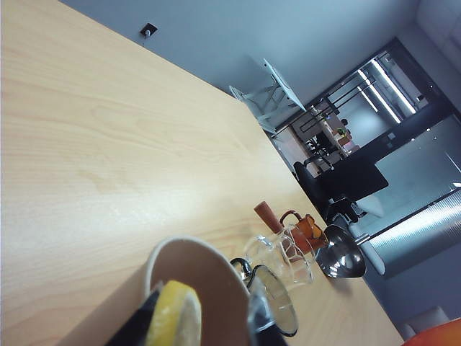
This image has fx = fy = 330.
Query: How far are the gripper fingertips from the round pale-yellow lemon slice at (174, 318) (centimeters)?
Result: 1.3
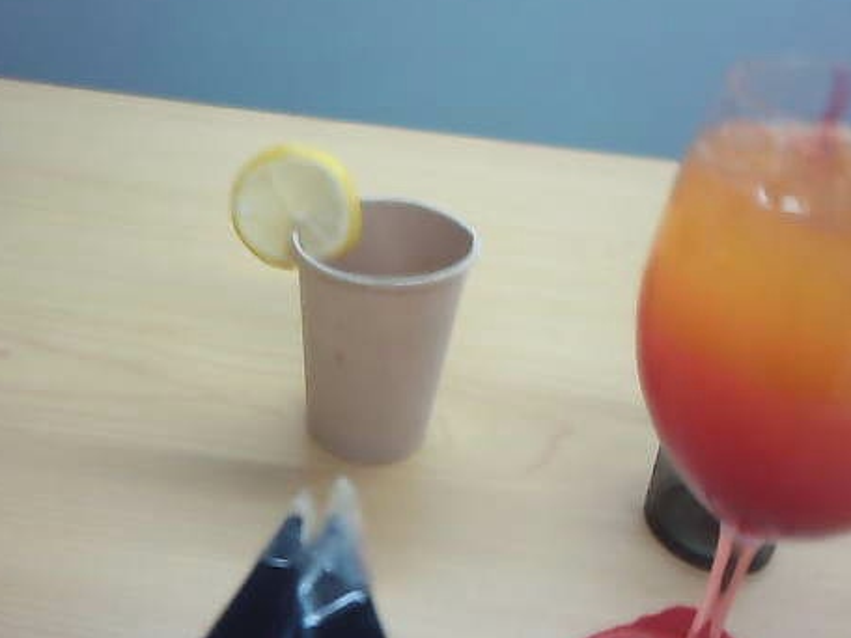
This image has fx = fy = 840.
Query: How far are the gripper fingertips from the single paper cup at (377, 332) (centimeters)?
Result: 21.9
